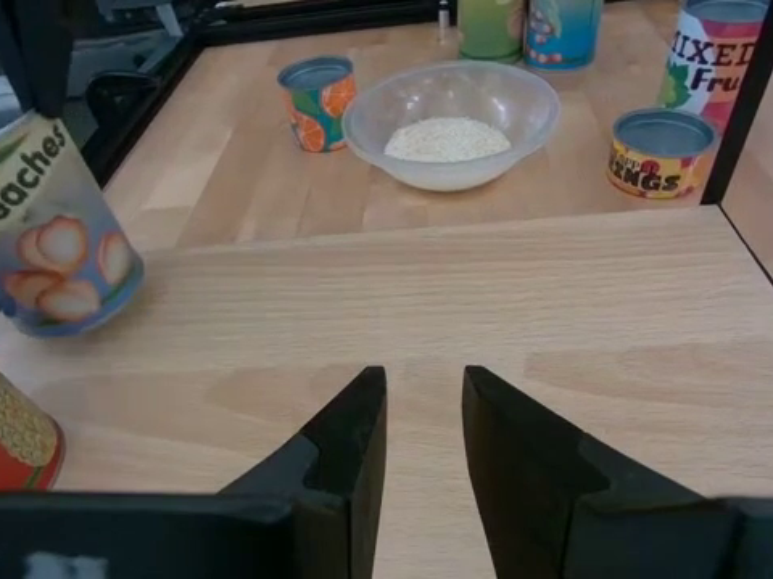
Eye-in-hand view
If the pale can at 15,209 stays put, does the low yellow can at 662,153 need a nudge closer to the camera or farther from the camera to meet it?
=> closer
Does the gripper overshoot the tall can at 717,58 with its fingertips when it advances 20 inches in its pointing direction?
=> yes
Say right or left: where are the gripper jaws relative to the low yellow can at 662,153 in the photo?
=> left
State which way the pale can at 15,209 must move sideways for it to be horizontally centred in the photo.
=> right
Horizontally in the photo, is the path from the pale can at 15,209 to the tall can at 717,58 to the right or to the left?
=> right
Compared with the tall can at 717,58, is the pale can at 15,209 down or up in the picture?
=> down
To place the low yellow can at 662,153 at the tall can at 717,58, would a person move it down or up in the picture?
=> up
